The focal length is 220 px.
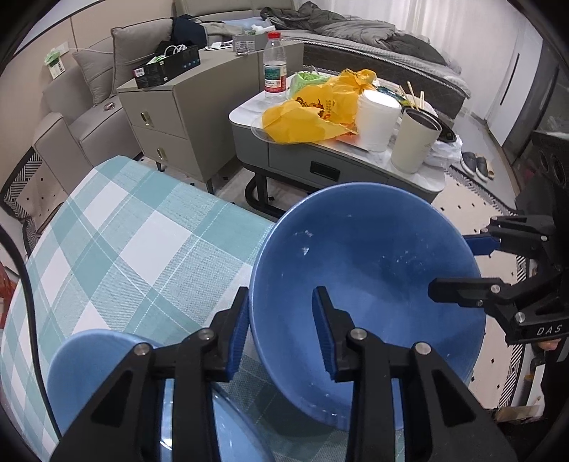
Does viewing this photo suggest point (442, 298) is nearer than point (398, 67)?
Yes

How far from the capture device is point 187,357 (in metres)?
0.063

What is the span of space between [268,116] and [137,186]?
0.293m

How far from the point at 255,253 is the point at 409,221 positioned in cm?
14.9

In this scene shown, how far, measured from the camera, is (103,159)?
74.5 centimetres

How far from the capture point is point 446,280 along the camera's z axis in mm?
114

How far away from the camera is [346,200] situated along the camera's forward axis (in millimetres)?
159

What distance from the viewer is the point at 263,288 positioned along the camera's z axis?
12.9cm

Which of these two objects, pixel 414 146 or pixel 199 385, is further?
pixel 414 146

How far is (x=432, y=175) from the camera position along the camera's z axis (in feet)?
1.390

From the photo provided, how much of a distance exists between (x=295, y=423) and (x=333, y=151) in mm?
485

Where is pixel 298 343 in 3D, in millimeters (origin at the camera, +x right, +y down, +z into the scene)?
(11, 78, 146)

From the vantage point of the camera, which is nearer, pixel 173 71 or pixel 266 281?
pixel 266 281

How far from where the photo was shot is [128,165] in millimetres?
302

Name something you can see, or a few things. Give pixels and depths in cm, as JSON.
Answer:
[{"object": "teal-and-white checked cloth", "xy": [117, 241], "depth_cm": 22.6}, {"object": "yellow plastic bag", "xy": [312, 109], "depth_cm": 33.7}]

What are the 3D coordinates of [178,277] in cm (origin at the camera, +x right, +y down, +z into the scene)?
(-10.9, 4.2, 20.6)

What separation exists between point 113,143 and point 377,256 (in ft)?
3.844

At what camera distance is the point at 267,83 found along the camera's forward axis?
51.9cm
